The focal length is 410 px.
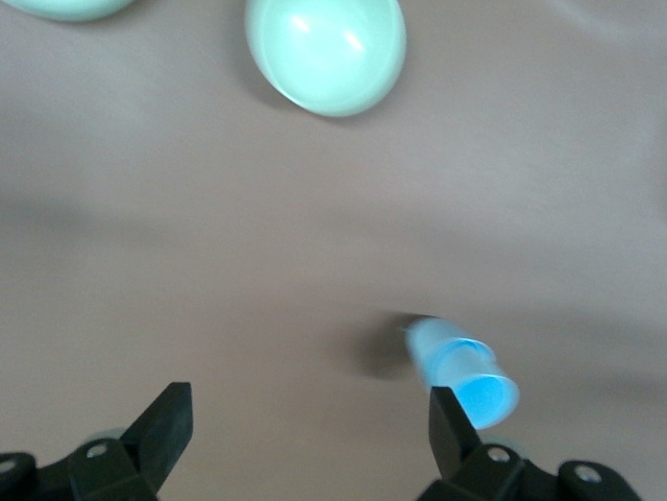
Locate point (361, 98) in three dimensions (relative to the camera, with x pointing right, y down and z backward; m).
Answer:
(0.024, -0.155, -0.400)

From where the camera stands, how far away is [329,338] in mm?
502

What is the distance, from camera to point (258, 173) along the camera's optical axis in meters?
0.439

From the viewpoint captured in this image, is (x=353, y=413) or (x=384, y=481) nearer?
(x=353, y=413)

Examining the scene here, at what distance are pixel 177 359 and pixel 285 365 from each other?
0.128 metres

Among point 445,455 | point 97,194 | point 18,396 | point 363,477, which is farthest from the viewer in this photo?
point 363,477

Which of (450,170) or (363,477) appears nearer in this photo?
(450,170)

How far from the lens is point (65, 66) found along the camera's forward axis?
0.387 metres

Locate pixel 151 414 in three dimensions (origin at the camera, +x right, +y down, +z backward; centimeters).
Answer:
(-5.7, 5.0, -12.4)

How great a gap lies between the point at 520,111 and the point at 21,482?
515 millimetres

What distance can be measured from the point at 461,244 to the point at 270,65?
0.970ft

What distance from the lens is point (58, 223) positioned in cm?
42.2

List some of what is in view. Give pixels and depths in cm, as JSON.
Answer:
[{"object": "pale green bowl", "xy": [325, 52], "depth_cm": 40.5}]

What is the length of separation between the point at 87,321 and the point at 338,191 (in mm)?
319

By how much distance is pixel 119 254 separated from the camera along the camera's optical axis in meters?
0.439

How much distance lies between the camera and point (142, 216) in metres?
0.432

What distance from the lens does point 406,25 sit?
0.420 m

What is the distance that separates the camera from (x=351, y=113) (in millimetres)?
397
